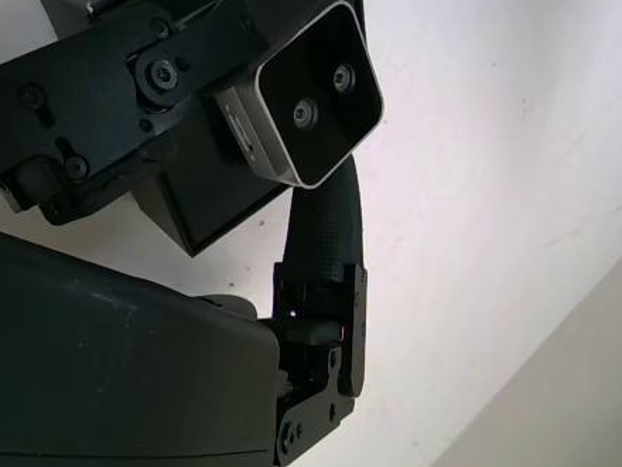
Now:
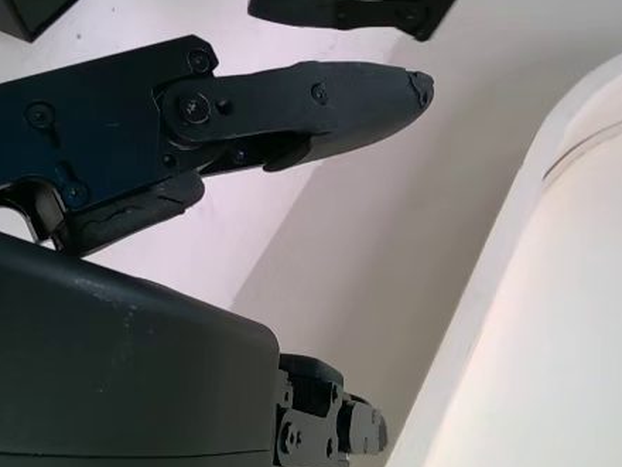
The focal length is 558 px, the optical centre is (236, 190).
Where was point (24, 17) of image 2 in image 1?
[190, 226]
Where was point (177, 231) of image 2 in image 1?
[331, 441]
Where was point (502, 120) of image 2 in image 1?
out of view
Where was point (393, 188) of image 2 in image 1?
[615, 409]
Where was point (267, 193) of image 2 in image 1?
[451, 399]
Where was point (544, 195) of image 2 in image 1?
out of view
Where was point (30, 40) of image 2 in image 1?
[192, 253]
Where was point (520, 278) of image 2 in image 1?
out of view
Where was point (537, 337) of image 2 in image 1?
out of view
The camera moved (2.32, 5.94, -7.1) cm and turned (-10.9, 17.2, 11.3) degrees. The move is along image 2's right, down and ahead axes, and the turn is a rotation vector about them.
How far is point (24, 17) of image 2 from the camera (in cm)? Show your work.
In image 1: (190, 226)
Lens distortion: small
Corrected for the turn = (190, 226) rotated by (10.9, -17.2, -11.3) degrees = (9, 145)
Shift in y = 145 - 17 = 128 px
Pixels from centre = 145 - 190 = -45 px
Depth = (focal length * move down - pixels from centre * move ahead) / shift = (558 * 5.94 - (-45) * (-7.1)) / 128 = (3314.52 - 319.5) / 128 = 2995.02 / 128 = 23.4 cm
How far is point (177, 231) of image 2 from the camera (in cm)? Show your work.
In image 1: (331, 441)
Lens distortion: small
Corrected for the turn = (331, 441) rotated by (10.9, -17.2, -11.3) degrees = (196, 314)
Shift in y = 314 - 231 = 83 px
Pixels from centre = 314 - 190 = 124 px
Depth = (focal length * move down - pixels from centre * move ahead) / shift = (558 * 5.94 - 124 * (-7.1)) / 83 = (3314.52 - (-880.4)) / 83 = 4194.92 / 83 = 50.5 cm
